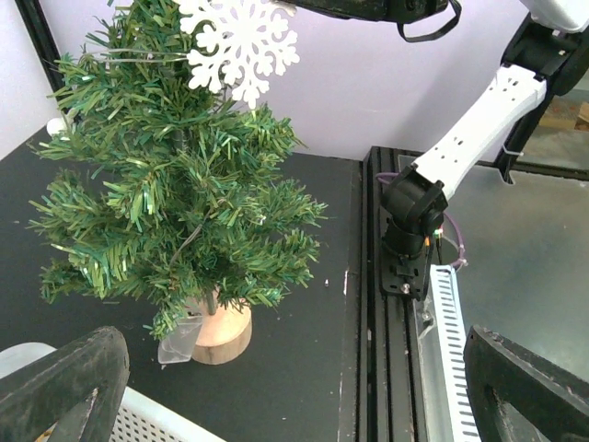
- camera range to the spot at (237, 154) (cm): 24.8
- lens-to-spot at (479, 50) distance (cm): 67.7
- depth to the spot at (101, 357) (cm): 8.3
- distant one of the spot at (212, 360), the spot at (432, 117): spot at (432, 117)
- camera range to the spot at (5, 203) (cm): 63.1
